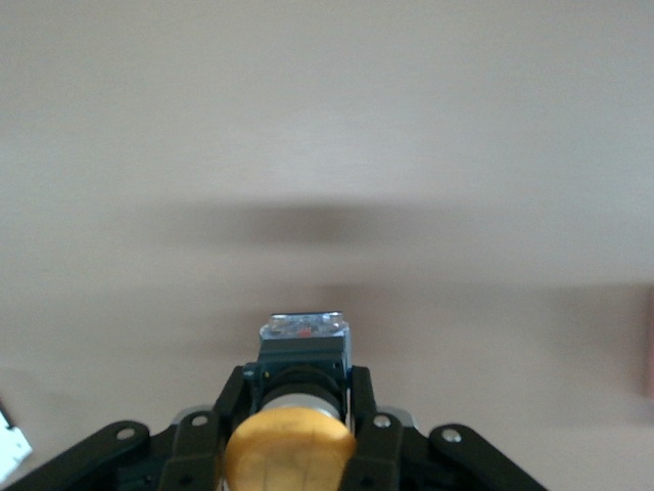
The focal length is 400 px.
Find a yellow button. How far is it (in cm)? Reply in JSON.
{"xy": [284, 449], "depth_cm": 10.3}
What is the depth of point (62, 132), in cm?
26.2
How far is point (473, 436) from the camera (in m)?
0.108
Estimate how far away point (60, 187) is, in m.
0.267
